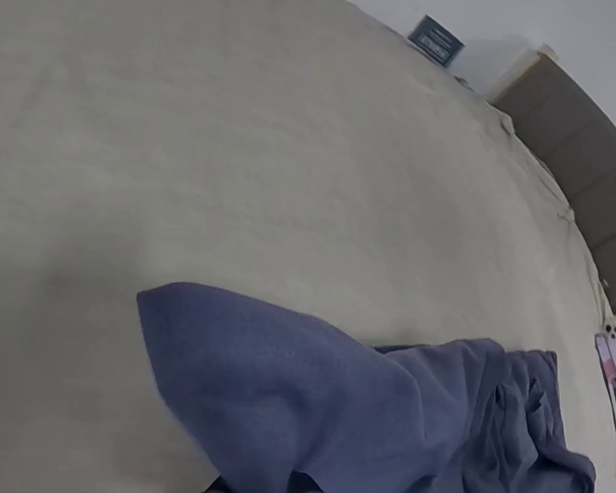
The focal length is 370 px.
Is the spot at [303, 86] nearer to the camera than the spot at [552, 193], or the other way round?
spot at [303, 86]
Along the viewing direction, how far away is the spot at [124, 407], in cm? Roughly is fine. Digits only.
13
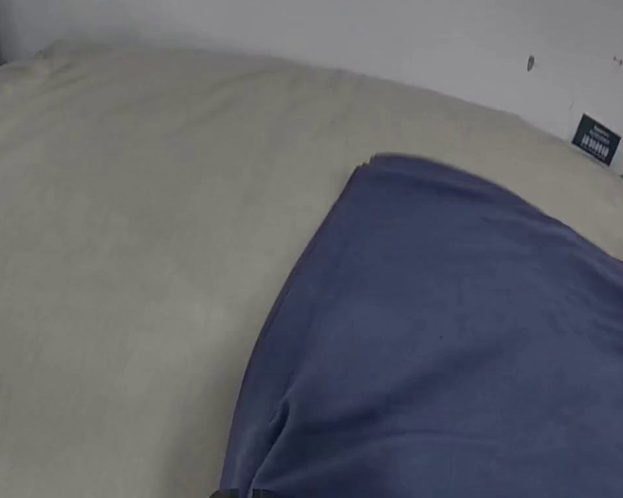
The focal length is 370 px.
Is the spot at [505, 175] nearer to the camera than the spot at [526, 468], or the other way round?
spot at [526, 468]
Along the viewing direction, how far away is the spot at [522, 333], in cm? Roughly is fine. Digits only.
24
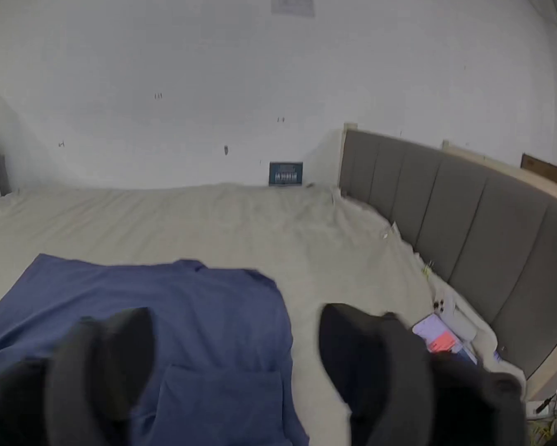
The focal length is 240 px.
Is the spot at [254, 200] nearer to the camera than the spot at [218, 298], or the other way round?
spot at [218, 298]
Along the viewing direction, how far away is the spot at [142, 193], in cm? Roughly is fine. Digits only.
97
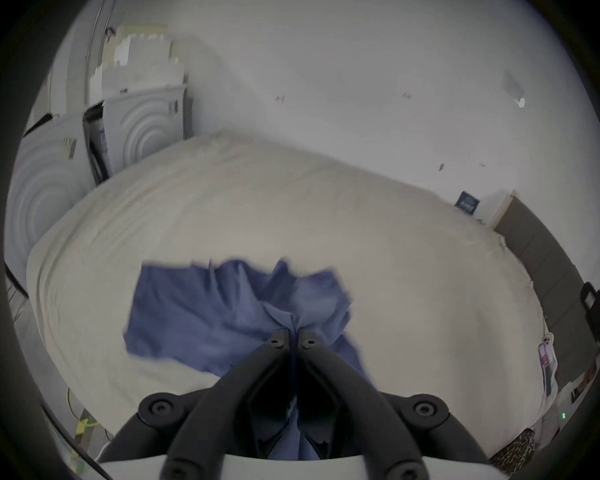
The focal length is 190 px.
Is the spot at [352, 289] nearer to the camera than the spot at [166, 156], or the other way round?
spot at [352, 289]
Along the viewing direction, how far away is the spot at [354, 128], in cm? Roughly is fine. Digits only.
88
